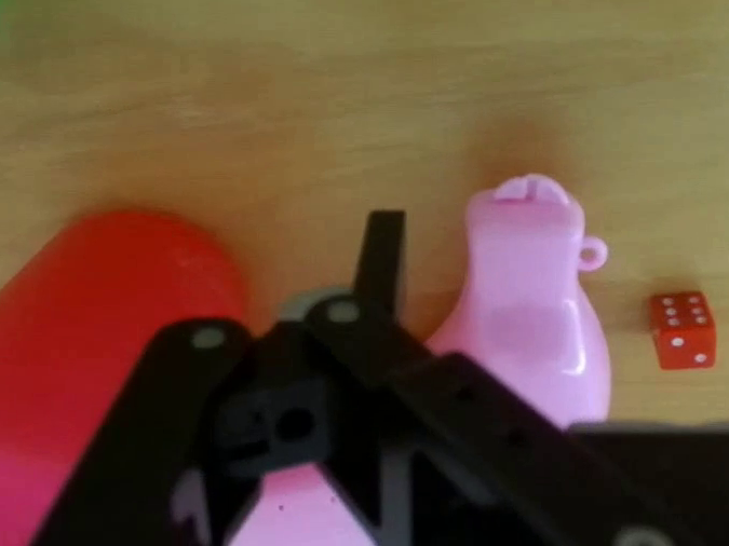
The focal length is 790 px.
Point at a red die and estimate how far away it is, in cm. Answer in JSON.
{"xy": [683, 319], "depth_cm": 21.9}
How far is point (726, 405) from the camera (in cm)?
24.9
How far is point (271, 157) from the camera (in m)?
0.202
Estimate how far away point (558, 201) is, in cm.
18.2
